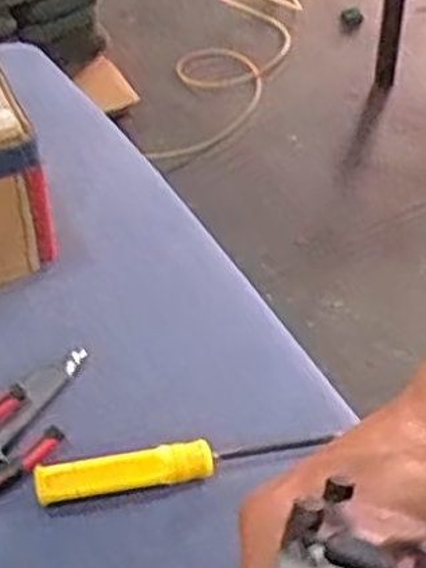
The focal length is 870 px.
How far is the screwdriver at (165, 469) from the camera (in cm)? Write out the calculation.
Edge pixels: (33, 488), (332, 437)
Physical span across the view ≈ 19.5 cm
Apparent span = sqrt((332 - 33)^2 + (488 - 437)^2) = 303 px
Distance = focal length * physical span / apparent span = 870 * 19.5 / 303 = 56.0 cm
